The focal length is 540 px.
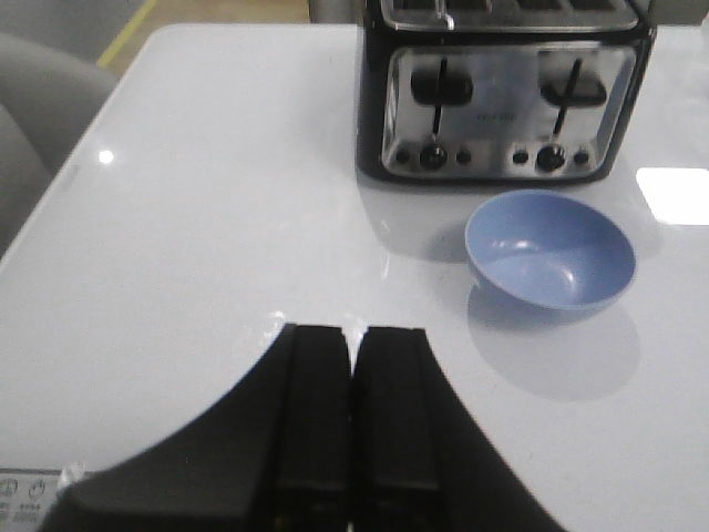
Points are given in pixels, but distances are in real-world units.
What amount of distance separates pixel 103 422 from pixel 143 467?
38.4cm

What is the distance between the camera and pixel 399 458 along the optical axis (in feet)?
0.246

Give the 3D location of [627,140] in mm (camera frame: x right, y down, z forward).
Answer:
(320, -119, 643)

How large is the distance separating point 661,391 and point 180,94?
2.086 ft

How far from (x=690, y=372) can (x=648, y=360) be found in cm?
3.1

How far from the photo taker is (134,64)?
78.2 cm

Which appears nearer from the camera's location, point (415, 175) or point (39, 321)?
point (39, 321)

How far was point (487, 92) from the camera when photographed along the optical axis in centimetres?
49.8

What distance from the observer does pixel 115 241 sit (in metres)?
0.533

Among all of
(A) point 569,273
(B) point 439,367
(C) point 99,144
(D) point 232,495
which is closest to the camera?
(D) point 232,495

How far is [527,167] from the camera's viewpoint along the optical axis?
546mm

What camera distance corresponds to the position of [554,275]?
0.496 metres

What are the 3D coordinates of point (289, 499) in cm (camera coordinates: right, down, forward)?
(-0.9, 3.4, 7.2)

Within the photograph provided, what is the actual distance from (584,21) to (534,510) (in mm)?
493

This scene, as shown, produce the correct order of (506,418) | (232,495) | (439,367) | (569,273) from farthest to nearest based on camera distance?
1. (569,273)
2. (506,418)
3. (439,367)
4. (232,495)

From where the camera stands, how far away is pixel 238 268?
506 millimetres

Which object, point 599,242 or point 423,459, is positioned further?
point 599,242

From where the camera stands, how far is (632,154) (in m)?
0.624

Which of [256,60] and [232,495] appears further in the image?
[256,60]

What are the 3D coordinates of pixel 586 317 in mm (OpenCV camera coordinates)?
(179, 59, 424)

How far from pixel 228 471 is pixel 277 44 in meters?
0.831

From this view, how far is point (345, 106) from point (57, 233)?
0.362 meters

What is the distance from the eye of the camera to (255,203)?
0.570 meters
